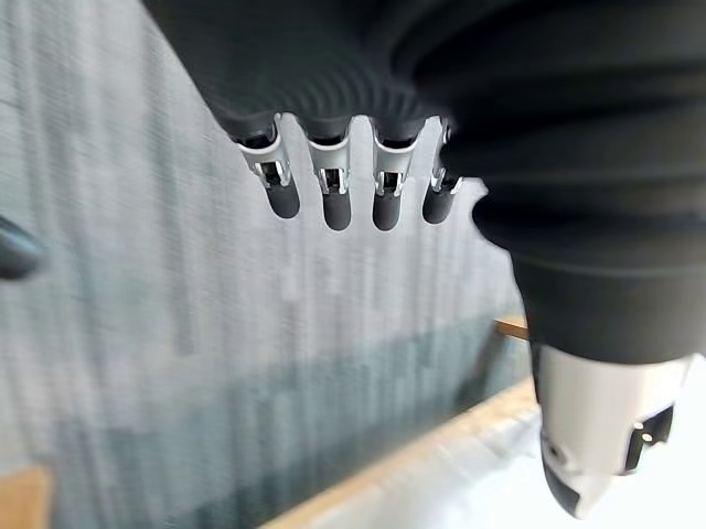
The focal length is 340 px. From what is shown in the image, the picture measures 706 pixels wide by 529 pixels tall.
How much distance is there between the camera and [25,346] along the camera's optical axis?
455 mm

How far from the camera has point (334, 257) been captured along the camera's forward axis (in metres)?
0.69

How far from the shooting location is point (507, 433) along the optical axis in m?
0.54

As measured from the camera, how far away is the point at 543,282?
66mm

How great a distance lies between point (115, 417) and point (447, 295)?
2.394ft

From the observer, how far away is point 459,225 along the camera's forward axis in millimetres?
867

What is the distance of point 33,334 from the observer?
0.46 metres

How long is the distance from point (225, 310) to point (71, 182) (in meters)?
0.27

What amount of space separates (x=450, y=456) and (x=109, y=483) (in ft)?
1.76

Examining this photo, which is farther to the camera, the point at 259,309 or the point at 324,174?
the point at 259,309

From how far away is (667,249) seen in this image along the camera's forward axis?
0.05 metres

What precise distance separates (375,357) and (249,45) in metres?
0.78

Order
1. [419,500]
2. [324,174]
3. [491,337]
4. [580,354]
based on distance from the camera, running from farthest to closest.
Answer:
[491,337]
[419,500]
[324,174]
[580,354]

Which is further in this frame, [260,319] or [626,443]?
[260,319]

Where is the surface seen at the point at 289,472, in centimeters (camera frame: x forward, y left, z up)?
(74.9, 15.4, -40.7)

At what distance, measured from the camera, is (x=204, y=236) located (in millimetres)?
547

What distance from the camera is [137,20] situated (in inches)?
17.57

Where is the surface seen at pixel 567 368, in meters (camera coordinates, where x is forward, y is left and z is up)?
(0.069, -0.041, -0.017)

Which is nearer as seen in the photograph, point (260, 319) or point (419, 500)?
point (419, 500)

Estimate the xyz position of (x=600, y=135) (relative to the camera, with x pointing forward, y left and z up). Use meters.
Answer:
(0.047, -0.032, 0.020)

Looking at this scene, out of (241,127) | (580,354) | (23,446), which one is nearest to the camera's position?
(580,354)

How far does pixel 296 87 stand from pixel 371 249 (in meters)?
0.67

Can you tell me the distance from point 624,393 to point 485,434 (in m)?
0.55
